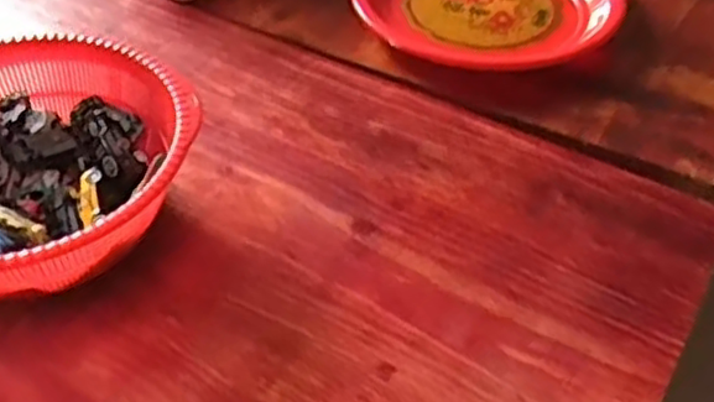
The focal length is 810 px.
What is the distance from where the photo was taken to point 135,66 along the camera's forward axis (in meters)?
0.613

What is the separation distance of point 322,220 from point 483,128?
0.172m

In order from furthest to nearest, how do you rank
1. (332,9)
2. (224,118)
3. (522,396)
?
(332,9), (224,118), (522,396)

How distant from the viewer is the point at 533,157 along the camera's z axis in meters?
0.674

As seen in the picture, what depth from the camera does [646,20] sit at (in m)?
0.848

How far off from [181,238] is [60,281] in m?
0.105

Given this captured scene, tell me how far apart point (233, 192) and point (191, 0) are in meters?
0.295

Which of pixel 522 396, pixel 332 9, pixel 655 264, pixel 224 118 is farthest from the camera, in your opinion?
pixel 332 9

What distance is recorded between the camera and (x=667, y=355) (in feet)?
1.753

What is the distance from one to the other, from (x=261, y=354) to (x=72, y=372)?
12.1 centimetres

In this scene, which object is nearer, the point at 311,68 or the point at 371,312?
the point at 371,312

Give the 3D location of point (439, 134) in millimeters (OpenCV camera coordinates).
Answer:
(69, -56, 687)

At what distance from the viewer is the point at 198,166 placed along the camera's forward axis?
2.132 ft

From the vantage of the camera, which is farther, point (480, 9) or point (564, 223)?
point (480, 9)

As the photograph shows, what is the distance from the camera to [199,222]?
24.15 inches

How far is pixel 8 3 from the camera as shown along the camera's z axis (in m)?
0.837

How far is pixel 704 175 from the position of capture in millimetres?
651

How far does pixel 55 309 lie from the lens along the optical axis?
549 millimetres

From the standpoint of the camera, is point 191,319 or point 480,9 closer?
point 191,319

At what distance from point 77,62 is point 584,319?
0.424m

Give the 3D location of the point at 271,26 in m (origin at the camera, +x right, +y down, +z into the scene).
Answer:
(-0.087, -0.177, 0.829)

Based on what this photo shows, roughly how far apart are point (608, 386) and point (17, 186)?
0.426 meters

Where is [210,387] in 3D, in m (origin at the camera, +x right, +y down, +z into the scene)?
(-0.093, 0.119, 0.512)
